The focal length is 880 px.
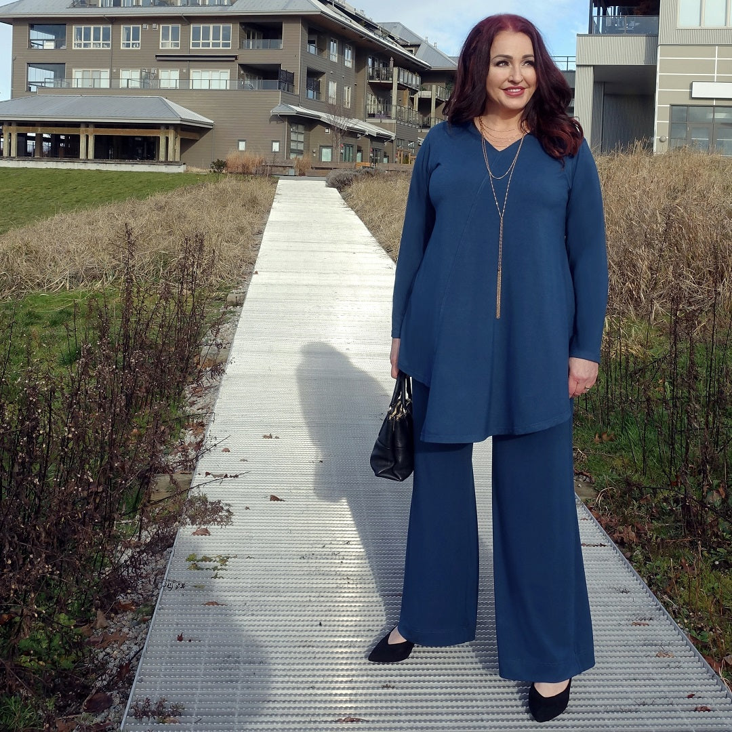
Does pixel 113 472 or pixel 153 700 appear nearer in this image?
pixel 153 700

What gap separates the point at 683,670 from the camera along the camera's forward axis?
307 cm

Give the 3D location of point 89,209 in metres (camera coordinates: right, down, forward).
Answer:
(-5.86, -3.32, 18.75)

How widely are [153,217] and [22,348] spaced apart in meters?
6.59

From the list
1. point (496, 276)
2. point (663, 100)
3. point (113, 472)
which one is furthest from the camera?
point (663, 100)

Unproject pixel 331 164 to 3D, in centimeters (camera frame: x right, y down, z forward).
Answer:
(-155, -898, 3934)

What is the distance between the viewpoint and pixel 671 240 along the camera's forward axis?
8273mm

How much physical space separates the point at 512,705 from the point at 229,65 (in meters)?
50.7

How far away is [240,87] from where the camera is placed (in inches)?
1928

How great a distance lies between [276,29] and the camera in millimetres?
50844

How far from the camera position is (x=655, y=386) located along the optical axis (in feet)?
20.1

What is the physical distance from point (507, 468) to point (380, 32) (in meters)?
64.0

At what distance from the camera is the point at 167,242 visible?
37.0 feet

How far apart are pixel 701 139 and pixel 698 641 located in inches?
1175

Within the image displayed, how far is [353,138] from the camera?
54.5 metres

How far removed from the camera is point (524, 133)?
8.92ft

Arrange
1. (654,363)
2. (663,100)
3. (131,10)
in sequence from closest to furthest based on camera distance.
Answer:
(654,363)
(663,100)
(131,10)

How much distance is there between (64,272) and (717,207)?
7202 mm

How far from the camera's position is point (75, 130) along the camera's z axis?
4622 centimetres

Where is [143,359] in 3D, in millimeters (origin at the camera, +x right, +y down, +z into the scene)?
(-1373, -40, 5449)

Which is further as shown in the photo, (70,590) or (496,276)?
(70,590)

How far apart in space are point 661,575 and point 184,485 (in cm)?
238

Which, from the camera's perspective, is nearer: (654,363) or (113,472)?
(113,472)
